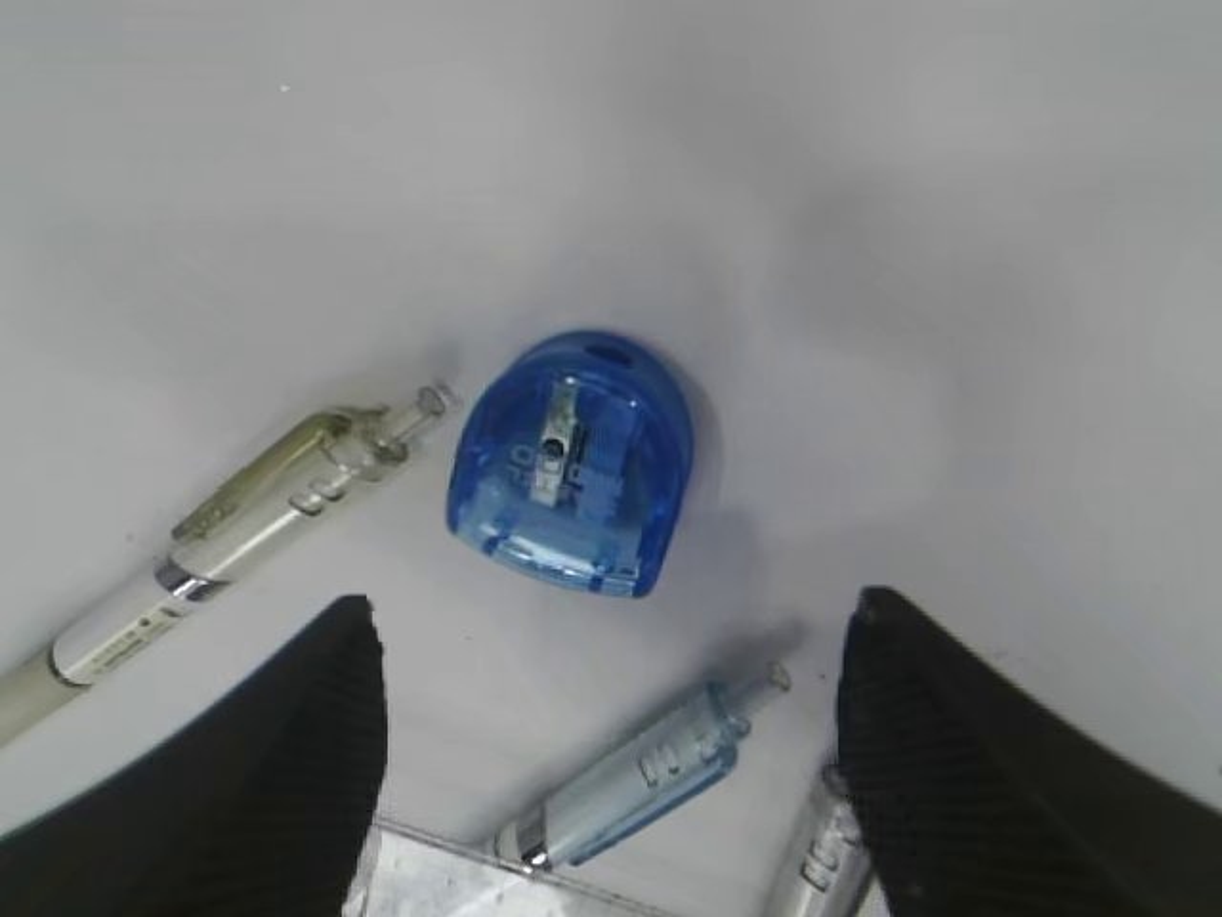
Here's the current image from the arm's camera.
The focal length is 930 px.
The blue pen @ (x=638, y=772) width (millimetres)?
16 millimetres.
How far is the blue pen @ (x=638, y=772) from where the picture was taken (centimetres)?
16.9 centimetres.
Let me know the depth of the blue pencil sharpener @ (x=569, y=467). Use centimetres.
14.8 centimetres.
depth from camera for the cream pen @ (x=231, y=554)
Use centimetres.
16.9 centimetres.
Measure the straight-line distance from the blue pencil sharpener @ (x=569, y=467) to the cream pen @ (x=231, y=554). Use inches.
2.6 inches.
